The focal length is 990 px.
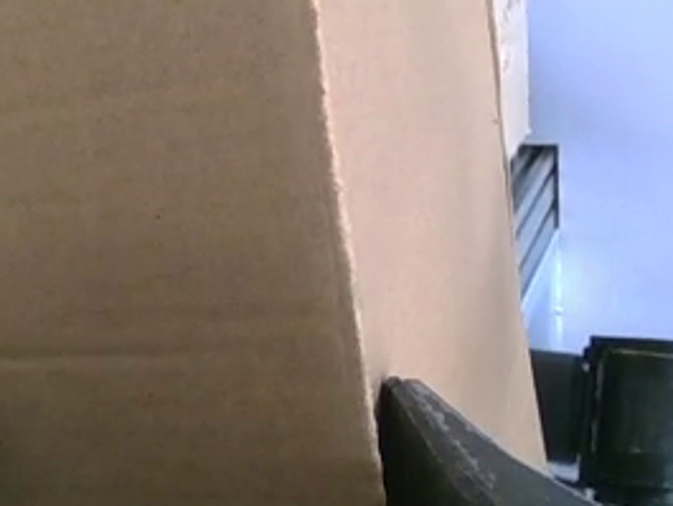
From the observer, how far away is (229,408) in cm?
11.5

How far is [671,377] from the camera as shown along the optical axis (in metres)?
0.515

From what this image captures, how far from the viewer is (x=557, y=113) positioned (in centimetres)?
80.5

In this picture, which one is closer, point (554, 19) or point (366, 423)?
point (366, 423)

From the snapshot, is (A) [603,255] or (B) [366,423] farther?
(A) [603,255]

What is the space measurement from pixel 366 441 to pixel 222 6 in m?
0.051

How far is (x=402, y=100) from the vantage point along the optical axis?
0.509 feet

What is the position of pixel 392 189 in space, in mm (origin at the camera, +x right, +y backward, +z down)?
(7, -139, -9)

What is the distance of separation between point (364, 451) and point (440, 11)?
127mm

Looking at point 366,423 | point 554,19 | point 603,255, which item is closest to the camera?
point 366,423

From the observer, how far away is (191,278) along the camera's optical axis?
0.370ft

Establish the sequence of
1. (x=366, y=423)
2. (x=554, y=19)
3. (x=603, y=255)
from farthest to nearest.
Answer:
(x=603, y=255) > (x=554, y=19) > (x=366, y=423)

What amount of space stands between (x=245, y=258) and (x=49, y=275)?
25mm

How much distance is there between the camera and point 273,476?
0.116 meters

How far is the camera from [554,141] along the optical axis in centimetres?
81.8

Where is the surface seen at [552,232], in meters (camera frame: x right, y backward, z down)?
(0.174, -0.834, -0.017)

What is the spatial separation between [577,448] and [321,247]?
46.3cm

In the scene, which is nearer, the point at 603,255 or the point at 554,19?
the point at 554,19

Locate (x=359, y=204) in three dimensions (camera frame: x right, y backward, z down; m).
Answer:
(0.002, -0.117, -0.006)

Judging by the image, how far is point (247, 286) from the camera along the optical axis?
0.112 meters

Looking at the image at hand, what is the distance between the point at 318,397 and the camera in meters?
0.113

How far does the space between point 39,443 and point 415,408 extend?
4.7 cm
